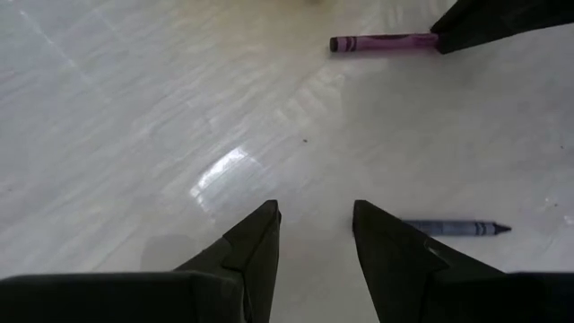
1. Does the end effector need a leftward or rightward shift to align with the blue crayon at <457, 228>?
right
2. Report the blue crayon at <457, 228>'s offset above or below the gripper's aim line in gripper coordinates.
3.3cm down
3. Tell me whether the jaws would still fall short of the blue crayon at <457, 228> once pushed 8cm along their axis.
no
